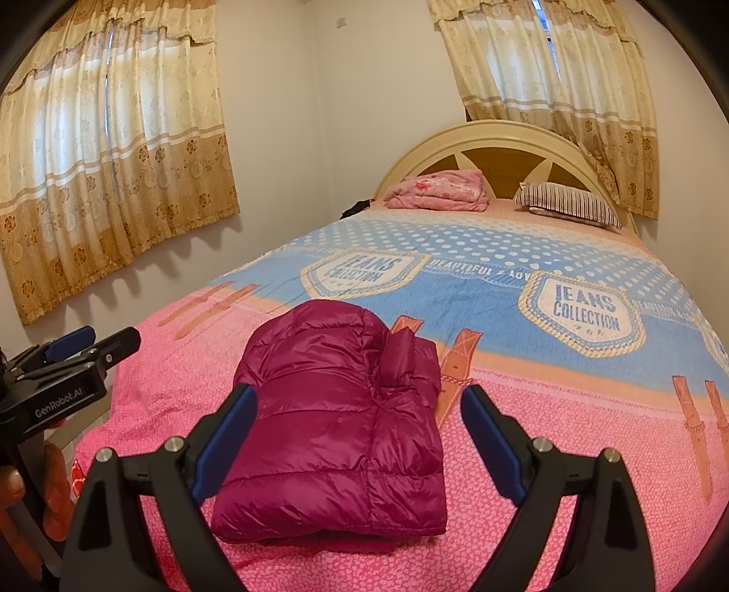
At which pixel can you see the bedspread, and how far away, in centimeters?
(474, 481), 23.0 centimeters

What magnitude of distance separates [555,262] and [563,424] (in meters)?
0.584

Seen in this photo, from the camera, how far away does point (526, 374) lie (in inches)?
13.65

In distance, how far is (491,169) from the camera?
145.1 cm

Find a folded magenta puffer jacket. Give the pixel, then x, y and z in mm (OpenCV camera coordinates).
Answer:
(337, 433), at (-16, 103, 220)

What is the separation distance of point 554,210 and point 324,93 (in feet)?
6.375

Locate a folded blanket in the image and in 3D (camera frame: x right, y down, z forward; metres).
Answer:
[435,189], at (0.422, -0.646, 1.342)

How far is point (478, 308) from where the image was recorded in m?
0.510

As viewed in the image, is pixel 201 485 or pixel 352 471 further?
pixel 352 471

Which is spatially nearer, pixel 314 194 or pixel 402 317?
pixel 402 317

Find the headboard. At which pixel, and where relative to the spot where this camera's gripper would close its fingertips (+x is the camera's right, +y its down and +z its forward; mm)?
(497,132), offset (870, -1140, 1174)

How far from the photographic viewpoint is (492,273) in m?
0.634

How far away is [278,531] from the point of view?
16.0cm

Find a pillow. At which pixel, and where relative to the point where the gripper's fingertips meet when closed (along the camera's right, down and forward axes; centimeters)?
(570, 205), offset (109.9, -58.0, 91.8)

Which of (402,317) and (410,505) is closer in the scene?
(410,505)

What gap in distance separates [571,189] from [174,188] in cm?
212.9

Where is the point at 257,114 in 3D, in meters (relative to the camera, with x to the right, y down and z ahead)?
(-0.676, -1.338, 1.470)

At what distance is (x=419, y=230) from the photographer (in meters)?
1.025

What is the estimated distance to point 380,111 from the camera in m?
1.677

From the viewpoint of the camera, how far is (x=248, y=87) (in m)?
1.328

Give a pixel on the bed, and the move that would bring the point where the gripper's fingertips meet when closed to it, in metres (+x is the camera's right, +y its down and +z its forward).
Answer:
(570, 410), offset (0.281, 0.094, 0.141)

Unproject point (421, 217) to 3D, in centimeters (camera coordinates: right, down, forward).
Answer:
(29.7, -42.7, 119.8)

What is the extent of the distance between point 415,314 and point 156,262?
1.432 m
